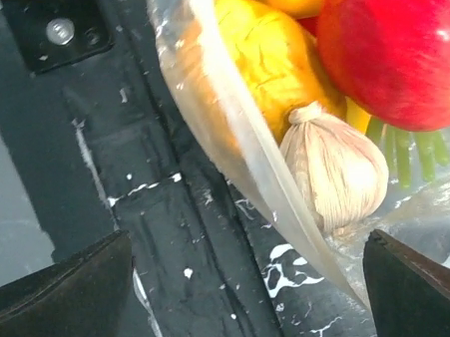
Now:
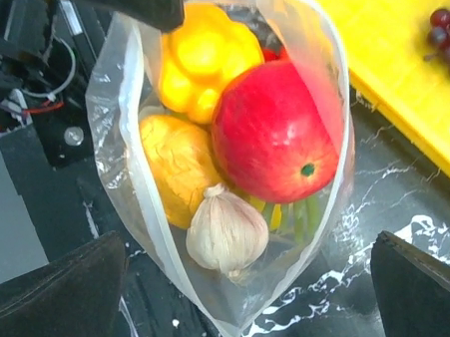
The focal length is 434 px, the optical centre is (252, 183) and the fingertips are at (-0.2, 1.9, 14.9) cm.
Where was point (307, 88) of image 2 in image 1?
out of view
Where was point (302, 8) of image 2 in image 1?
out of view
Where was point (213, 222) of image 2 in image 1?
[311, 160]
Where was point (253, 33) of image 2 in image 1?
out of view
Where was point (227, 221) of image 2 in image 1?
[334, 159]
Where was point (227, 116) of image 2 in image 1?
out of view
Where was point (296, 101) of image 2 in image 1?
out of view
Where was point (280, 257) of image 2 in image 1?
[397, 209]
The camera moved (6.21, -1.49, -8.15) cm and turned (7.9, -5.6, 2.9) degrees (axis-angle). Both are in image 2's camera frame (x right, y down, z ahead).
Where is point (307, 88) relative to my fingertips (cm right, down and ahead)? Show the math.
Match in image 1: out of view, so can't triangulate
Depth by eye: about 21.6 cm
Right of the camera = (x - centre x) * depth / focal length = (307 - 252) * 21.6 / 434 = 2.7 cm
Down from the camera = (y - centre y) * depth / focal length = (88 - 183) * 21.6 / 434 = -4.7 cm
From the fingertips = (right, down, depth) - fingertips = (2.7, -4.7, 21.6) - (-0.2, 1.9, 14.9) = (2.9, -6.6, 6.7) cm
Is that point where the fingertips would close? no
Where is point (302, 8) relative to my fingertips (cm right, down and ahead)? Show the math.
Match in image 1: out of view, so can't triangulate
Depth by eye: about 16.5 cm
Right of the camera = (x - centre x) * depth / focal length = (302 - 252) * 16.5 / 434 = 1.9 cm
Down from the camera = (y - centre y) * depth / focal length = (8 - 183) * 16.5 / 434 = -6.7 cm
From the fingertips = (right, down, depth) - fingertips = (1.9, -6.7, 16.5) - (-0.2, 1.9, 14.9) = (2.1, -8.6, 1.6) cm
Is that point where the fingertips would close? no
